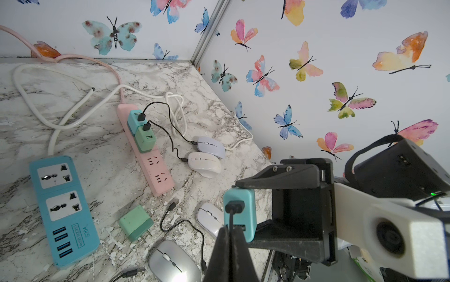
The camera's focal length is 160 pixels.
In the real scene, the teal charger block at [244, 219] and the pink power strip at [153, 166] are separated by 28.9 cm, point to point.
Of the blue power strip at [72, 236] and the teal charger block at [244, 219], the one sitting further away is the blue power strip.
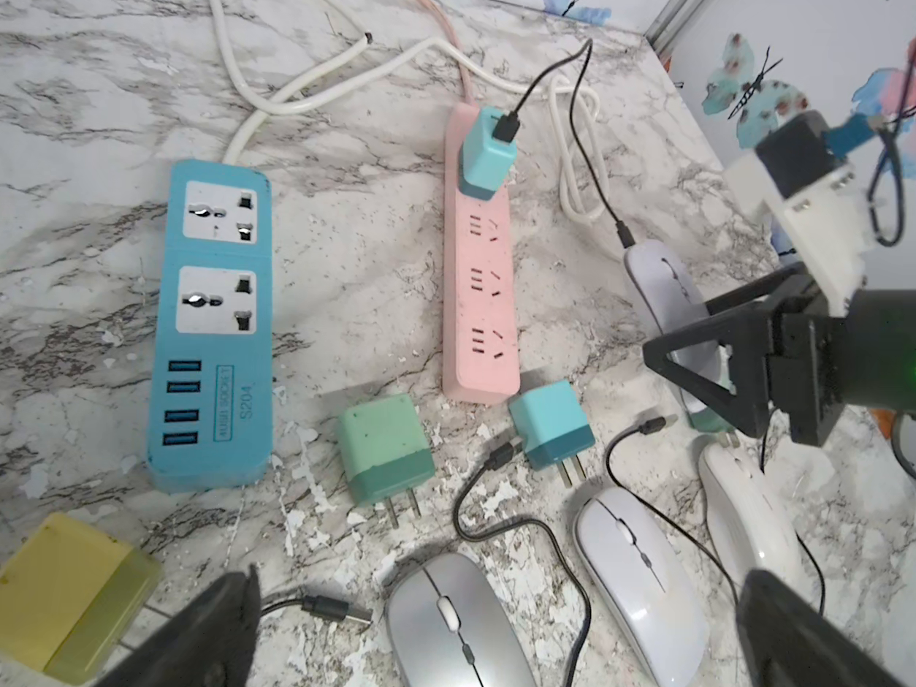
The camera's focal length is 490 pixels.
In the real scene, the mouse at [625, 551] and the blue power strip at [212, 378] are separated by 24.4 cm, point to point.
Of the blue power strip at [212, 378] and the teal plug block at [552, 423], the one sitting further away is the teal plug block.
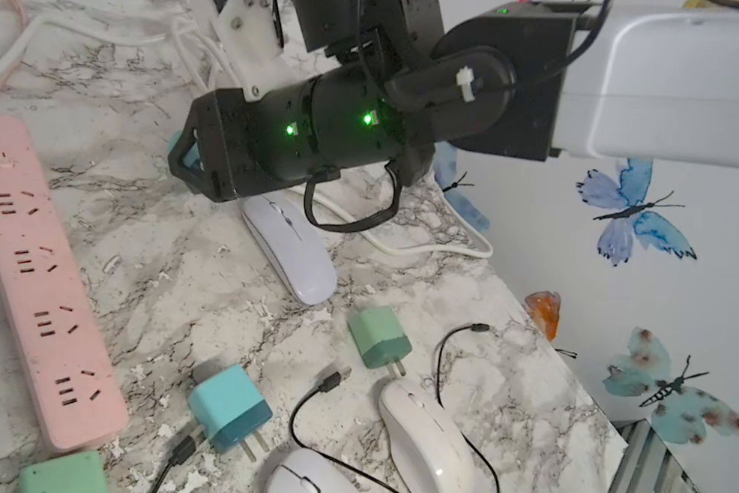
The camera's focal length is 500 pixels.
In the real scene, the white wireless mouse at [293, 243] and the teal charger at [228, 405] are separated by 17.2 cm, point to point.
Of the teal charger at [228, 405] and the pink power strip at [79, 399], the one sitting further away is the teal charger.
